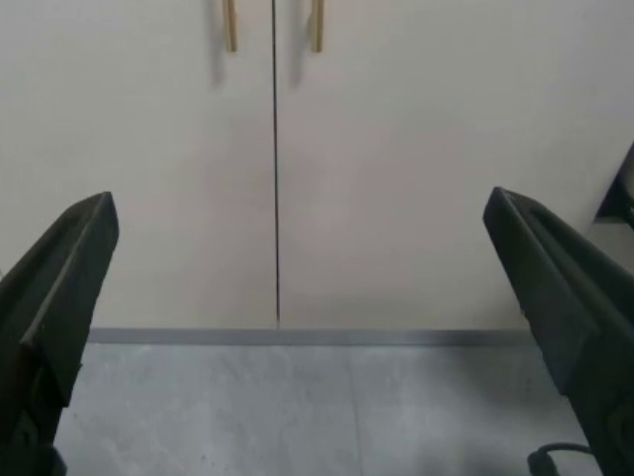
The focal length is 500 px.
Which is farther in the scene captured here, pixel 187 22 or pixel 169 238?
pixel 169 238

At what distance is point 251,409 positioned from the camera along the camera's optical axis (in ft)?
2.584

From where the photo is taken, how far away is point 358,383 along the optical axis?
2.744 feet

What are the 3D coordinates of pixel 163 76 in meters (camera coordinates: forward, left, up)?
(0.501, 0.161, 0.168)

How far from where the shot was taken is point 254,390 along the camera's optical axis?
2.666 ft

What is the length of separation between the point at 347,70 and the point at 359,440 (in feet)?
1.780

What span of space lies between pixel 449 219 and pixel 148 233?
392 mm

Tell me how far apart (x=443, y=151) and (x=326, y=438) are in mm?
462

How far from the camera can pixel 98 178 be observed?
0.576 metres

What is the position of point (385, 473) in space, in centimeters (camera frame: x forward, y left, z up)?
(72.5, -9.6, -34.0)

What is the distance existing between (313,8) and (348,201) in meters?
0.245

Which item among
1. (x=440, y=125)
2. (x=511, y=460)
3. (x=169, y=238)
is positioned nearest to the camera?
(x=440, y=125)

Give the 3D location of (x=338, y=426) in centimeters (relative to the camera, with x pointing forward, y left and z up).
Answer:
(77.7, -3.0, -29.3)

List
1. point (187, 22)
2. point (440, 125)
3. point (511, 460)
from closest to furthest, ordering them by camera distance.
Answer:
point (187, 22) → point (440, 125) → point (511, 460)

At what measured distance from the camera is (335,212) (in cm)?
63.4

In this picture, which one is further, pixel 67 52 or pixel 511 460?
pixel 511 460

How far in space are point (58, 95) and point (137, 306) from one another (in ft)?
1.120

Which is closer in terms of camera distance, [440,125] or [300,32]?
[300,32]

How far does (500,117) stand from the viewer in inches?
22.04

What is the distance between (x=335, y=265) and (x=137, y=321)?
0.321 metres

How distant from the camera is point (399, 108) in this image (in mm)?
546

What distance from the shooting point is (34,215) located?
0.604 metres

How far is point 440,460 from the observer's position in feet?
2.458
